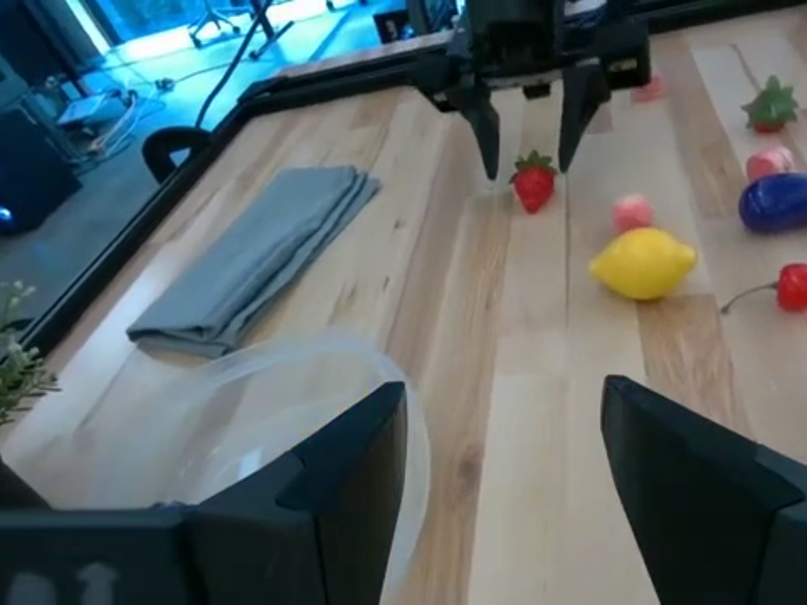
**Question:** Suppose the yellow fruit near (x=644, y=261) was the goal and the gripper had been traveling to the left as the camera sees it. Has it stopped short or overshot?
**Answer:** overshot

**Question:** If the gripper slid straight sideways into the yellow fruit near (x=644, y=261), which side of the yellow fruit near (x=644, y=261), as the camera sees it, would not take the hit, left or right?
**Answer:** right

